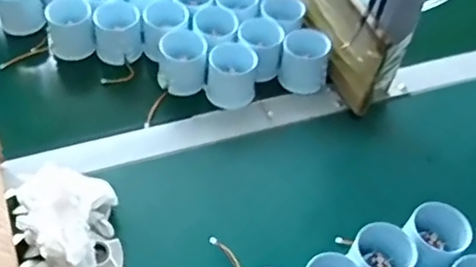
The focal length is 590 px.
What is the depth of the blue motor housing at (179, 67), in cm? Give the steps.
Edges: (182, 28), (182, 97)
Real size ≈ 7.9 cm
Apparent size = 97 − 28 = 69 px
Depth = focal length × real size / apparent size = 590 × 7.9 / 69 = 67.6 cm
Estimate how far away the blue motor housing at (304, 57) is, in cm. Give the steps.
Edges: (304, 28), (304, 95)
Real size ≈ 7.6 cm
Apparent size = 95 − 28 = 67 px
Depth = focal length × real size / apparent size = 590 × 7.6 / 67 = 66.9 cm
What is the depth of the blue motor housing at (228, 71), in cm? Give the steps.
Edges: (231, 41), (231, 110)
Real size ≈ 7.6 cm
Apparent size = 110 − 41 = 69 px
Depth = focal length × real size / apparent size = 590 × 7.6 / 69 = 65.0 cm
